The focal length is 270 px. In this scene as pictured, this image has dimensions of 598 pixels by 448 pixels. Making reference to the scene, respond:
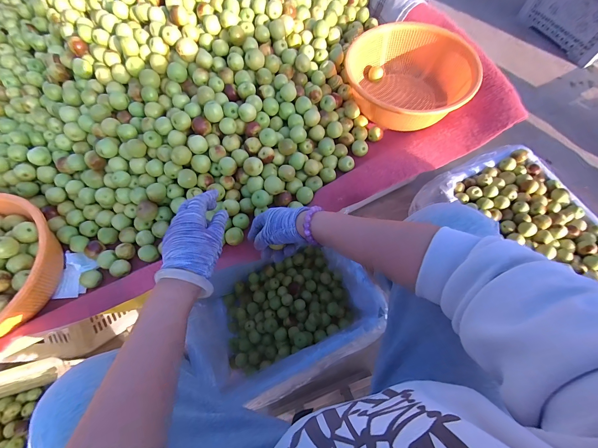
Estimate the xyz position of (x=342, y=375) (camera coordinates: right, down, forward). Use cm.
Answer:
(11.7, 40.8, 73.0)

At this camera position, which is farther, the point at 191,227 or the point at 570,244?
the point at 570,244

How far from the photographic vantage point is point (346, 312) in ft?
2.375

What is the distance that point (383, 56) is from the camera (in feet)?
2.114

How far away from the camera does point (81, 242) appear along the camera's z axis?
0.518 metres

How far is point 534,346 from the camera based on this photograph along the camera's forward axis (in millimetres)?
196

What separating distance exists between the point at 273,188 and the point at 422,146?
0.319 m

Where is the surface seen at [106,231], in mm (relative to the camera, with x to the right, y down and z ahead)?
(-370, 14, 522)

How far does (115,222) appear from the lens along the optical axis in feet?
1.732

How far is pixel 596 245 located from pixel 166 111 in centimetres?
98.8

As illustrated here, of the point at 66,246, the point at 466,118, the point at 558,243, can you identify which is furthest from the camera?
the point at 558,243

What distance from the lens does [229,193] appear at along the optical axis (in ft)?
1.757

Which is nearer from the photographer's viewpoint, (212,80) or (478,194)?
(212,80)

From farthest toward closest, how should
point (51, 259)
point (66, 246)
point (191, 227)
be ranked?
point (66, 246) → point (51, 259) → point (191, 227)

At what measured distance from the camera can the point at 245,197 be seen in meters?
0.541

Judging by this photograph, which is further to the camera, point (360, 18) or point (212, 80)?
point (360, 18)

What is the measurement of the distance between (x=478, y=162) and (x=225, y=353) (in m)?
0.828

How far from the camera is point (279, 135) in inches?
21.47

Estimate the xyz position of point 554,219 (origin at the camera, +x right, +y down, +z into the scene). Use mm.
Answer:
(597, -11, 634)

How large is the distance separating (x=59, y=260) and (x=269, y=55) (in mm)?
561

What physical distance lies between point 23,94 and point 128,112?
27.5 centimetres

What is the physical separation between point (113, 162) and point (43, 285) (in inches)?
9.58

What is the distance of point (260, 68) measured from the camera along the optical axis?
55.5 cm
